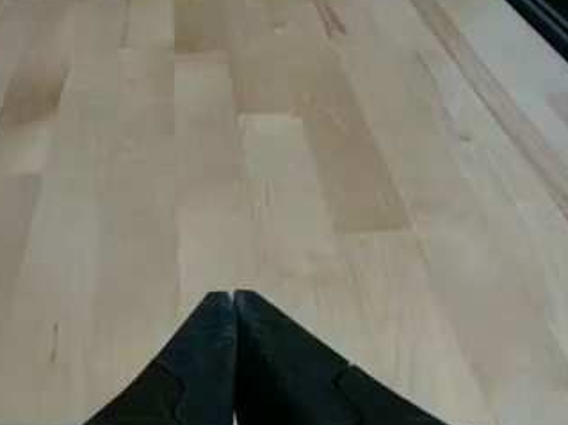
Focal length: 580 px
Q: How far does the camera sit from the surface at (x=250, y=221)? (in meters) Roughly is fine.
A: ~0.36 m.
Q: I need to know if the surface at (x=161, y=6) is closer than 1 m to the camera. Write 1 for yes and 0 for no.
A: 1
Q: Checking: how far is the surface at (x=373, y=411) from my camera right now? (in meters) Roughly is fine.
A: ~0.06 m.
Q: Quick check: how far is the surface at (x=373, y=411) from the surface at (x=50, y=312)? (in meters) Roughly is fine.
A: ~0.27 m.
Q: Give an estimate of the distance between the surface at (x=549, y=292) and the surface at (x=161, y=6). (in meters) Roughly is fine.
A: ~0.44 m.
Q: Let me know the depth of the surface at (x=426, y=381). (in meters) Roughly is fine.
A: ~0.29 m.
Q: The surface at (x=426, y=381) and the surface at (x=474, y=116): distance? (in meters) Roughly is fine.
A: ~0.24 m.
